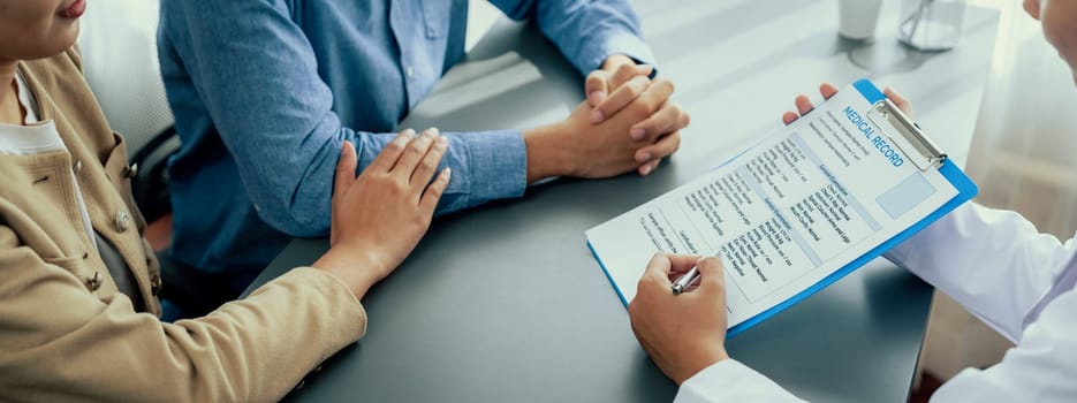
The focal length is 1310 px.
What length does the medical record form have? Give it in m.
Answer: 0.34
From this vantage point, how far off is the blue clipboard? Give it in m.
Answer: 1.17
Report the longest visible dimension of the blue clipboard. Give it in m.
Answer: 0.32
